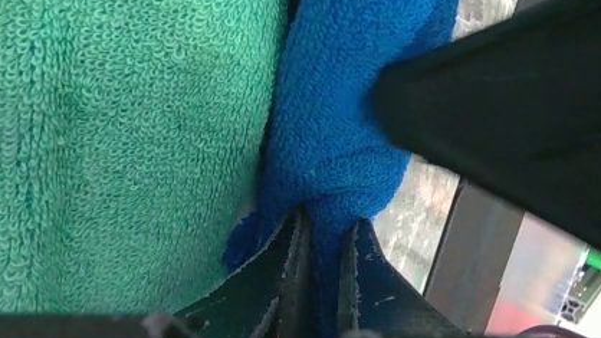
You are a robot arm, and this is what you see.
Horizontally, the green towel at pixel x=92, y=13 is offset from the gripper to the left.
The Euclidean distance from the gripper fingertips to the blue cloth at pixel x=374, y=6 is 64 millimeters.
